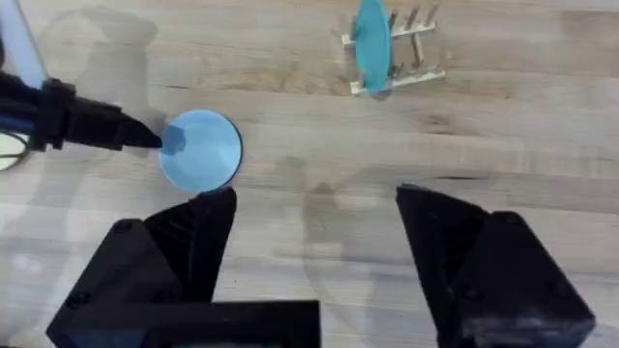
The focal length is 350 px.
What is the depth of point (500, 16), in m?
0.486
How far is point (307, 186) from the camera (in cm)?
48.3
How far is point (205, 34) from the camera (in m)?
0.505
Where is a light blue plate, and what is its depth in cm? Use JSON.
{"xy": [200, 153], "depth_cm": 48.9}
